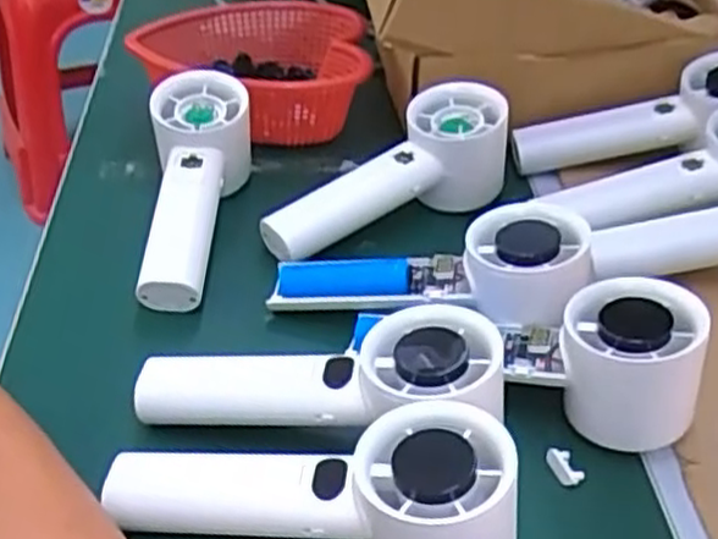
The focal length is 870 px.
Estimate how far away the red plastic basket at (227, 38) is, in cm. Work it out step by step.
Edge pixels: (131, 54), (369, 54)
Physical size: about 16.5 cm
Size in the image = 369 - 131 = 238 px
Depth = focal length * physical size / size in the image = 870 * 16.5 / 238 = 60.3 cm
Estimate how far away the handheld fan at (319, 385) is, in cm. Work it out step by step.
Edge pixels: (138, 378), (503, 361)
Physical size: about 16.1 cm
Size in the image = sqrt((503 - 138)^2 + (378 - 361)^2) = 365 px
Depth = focal length * physical size / size in the image = 870 * 16.1 / 365 = 38.4 cm
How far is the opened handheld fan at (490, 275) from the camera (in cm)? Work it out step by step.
Edge pixels: (277, 267), (591, 267)
Physical size: about 15.9 cm
Size in the image = 591 - 277 = 314 px
Depth = focal length * physical size / size in the image = 870 * 15.9 / 314 = 44.1 cm
